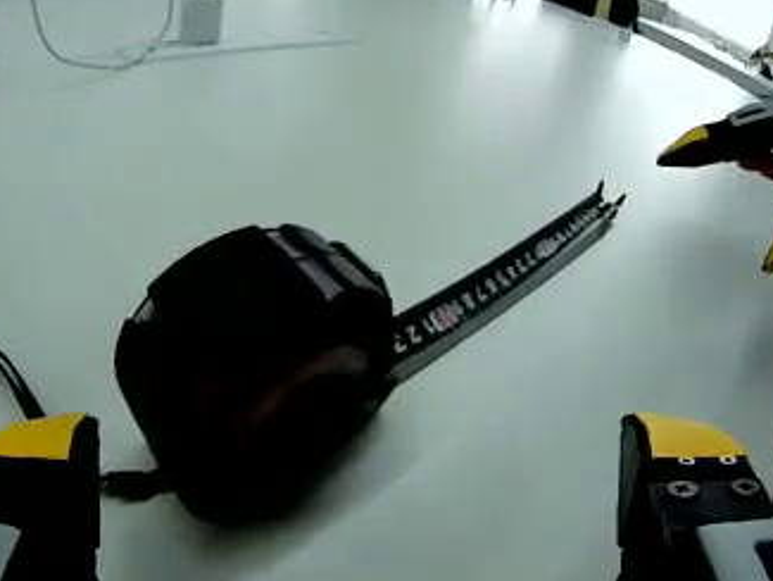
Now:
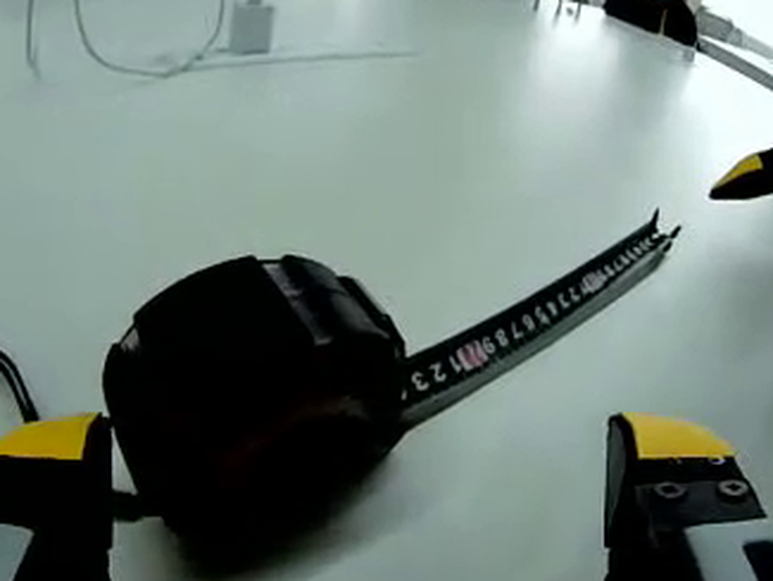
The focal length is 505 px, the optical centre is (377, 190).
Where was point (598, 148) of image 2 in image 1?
[542, 126]
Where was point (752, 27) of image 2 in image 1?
[688, 8]
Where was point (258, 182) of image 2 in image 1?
[221, 168]
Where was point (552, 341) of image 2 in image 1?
[514, 303]
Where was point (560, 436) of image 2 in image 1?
[531, 390]
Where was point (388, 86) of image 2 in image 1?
[337, 73]
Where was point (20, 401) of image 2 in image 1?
[16, 391]
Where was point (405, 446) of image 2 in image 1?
[391, 404]
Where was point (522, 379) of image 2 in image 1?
[489, 339]
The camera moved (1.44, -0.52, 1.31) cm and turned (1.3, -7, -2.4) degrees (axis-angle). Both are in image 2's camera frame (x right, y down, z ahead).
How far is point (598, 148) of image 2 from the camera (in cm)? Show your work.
Match in image 1: (542, 126)
Lens distortion: too large to triangulate
Depth by eye ≈ 47.6 cm
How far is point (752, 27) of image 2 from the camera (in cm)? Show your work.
Match in image 1: (688, 8)
Lens distortion: too large to triangulate
Depth by eye ≈ 395.6 cm
